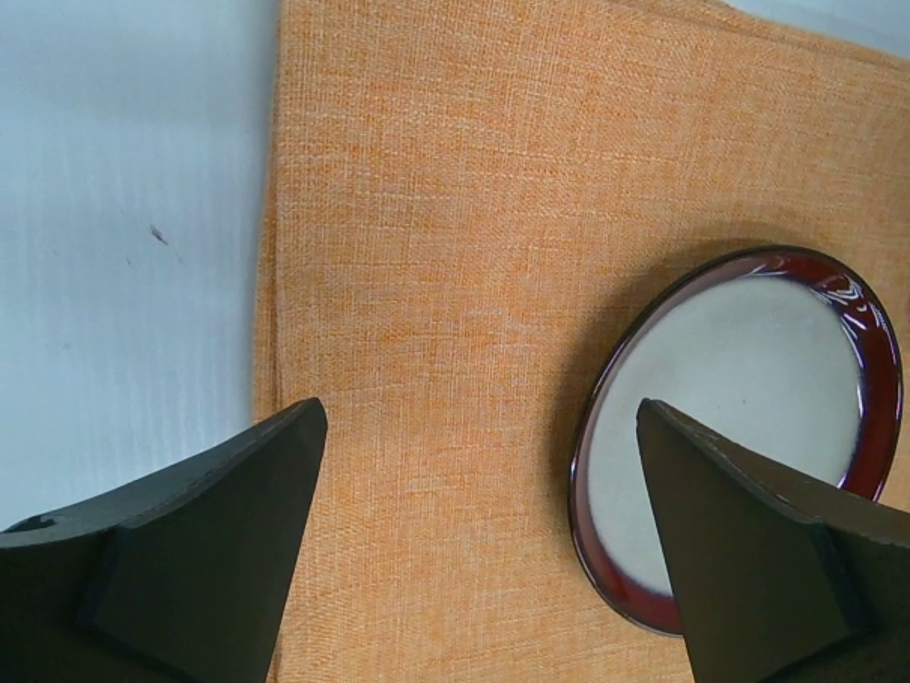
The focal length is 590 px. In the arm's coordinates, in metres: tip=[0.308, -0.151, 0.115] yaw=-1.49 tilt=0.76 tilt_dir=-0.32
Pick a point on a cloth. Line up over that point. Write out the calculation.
Cloth: pixel (509, 155)
Going straight down, the gripper lands at: (401, 344)
Gap right in the image ≈ 0.044 m
Gap up in the image ≈ 0.072 m
Image right, in the arm's axes = (cos(yaw), sin(yaw)) = (cos(-1.49), sin(-1.49)) = (0.081, -0.997)
Image up, in the arm's axes = (-sin(yaw), cos(yaw)) = (0.997, 0.081)
Move = gap right × image right + gap up × image up = 0.044 × (0.081, -0.997) + 0.072 × (0.997, 0.081) = (0.075, -0.038) m
Goal = tip + move = (0.308, -0.151) + (0.075, -0.038) = (0.383, -0.189) m
Length of the move = √(0.075² + (-0.038)²) = 0.084 m
Lined up before the move (within 0.02 m)? 0.084 ≥ 0.02, so no
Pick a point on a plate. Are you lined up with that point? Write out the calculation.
Plate: pixel (770, 343)
Going straight down, the gripper lands at: (401, 344)
Gap right in the image ≈ 0.188 m
Gap up in the image ≈ -0.013 m
Image right, in the arm's axes = (cos(yaw), sin(yaw)) = (cos(-1.49), sin(-1.49)) = (0.081, -0.997)
Image up, in the arm's axes = (-sin(yaw), cos(yaw)) = (0.997, 0.081)
Move = gap right × image right + gap up × image up = 0.188 × (0.081, -0.997) + (-0.013) × (0.997, 0.081) = (0.002, -0.188) m
Goal = tip + move = (0.308, -0.151) + (0.002, -0.188) = (0.310, -0.339) m
Length of the move = √(0.002² + (-0.188)²) = 0.188 m
Lined up (within 0.02 m)? 0.188 ≥ 0.02, so no
